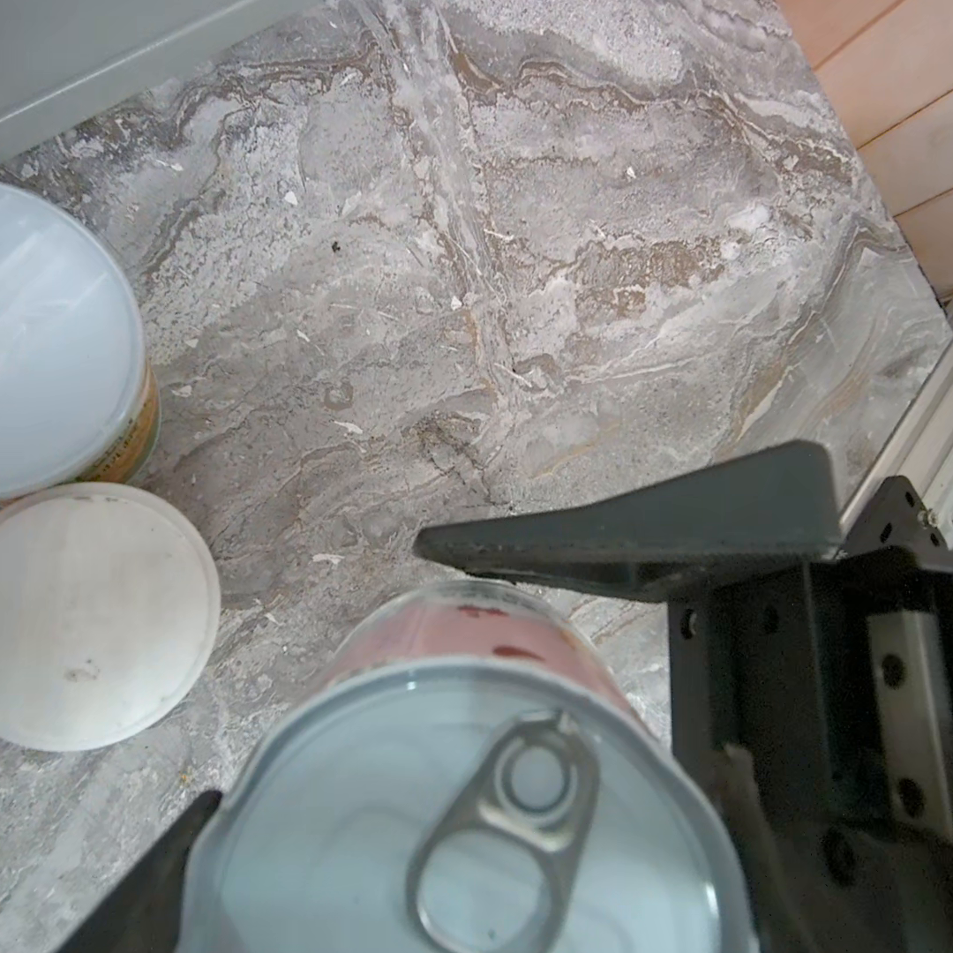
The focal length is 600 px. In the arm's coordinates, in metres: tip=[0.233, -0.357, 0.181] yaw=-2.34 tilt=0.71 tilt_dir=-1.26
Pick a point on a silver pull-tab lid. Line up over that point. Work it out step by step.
Silver pull-tab lid: pixel (549, 763)
Spot straight below the gripper: (453, 821)
Gap right in the image ≈ 0.004 m
Gap up in the image ≈ 0.013 m
Image right, in the arm's axes = (cos(yaw), sin(yaw)) = (cos(-2.34), sin(-2.34)) = (-0.696, -0.718)
Image up, in the arm's axes = (-sin(yaw), cos(yaw)) = (0.718, -0.696)
Move = gap right · image right + gap up · image up = 0.004 · (-0.696, -0.718) + 0.013 · (0.718, -0.696) = (0.007, -0.012) m
Target = tip + move = (0.233, -0.357) + (0.007, -0.012) = (0.240, -0.369) m
Distance to move = √(0.007² + (-0.012)²) = 0.014 m
Lined up already (within 0.02 m)? 0.014 < 0.02, so yes
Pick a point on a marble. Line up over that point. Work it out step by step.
Marble: pixel (502, 234)
Spot straight below the gripper: (453, 821)
Gap right in the image ≈ 0.094 m
Gap up in the image ≈ 0.199 m
Image right, in the arm's axes = (cos(yaw), sin(yaw)) = (cos(-2.34), sin(-2.34)) = (-0.696, -0.718)
Image up, in the arm's axes = (-sin(yaw), cos(yaw)) = (0.718, -0.696)
Move = gap right · image right + gap up · image up = 0.094 · (-0.696, -0.718) + 0.199 · (0.718, -0.696) = (0.077, -0.206) m
Target = tip + move = (0.233, -0.357) + (0.077, -0.206) = (0.310, -0.563) m
Distance to move = √(0.077² + (-0.206)²) = 0.220 m
Lined up already (within 0.02 m)? 0.220 ≥ 0.02, so no
